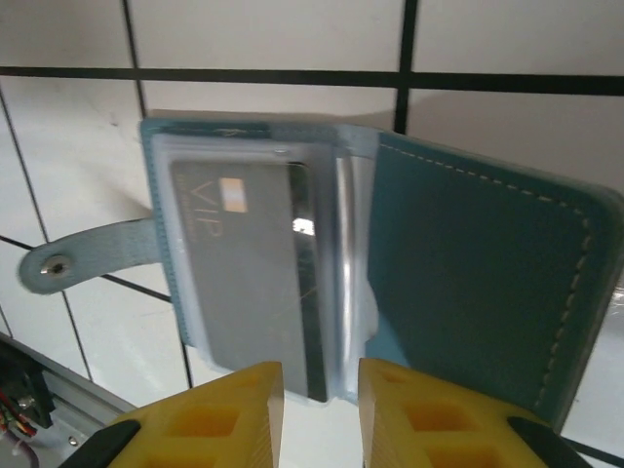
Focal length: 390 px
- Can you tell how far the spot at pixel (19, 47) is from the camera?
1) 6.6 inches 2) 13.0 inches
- 1
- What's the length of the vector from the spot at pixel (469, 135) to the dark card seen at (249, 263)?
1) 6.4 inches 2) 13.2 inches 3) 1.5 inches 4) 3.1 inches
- 4
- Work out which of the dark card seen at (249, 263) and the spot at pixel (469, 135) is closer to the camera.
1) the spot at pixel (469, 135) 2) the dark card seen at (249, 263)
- 1
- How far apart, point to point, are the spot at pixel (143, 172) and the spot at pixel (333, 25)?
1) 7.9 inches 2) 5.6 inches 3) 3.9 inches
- 3
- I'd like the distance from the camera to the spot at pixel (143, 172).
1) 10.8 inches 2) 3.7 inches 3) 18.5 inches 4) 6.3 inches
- 4
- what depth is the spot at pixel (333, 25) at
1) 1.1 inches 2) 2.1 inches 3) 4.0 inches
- 3
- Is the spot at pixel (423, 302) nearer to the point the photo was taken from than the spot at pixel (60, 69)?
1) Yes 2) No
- 1
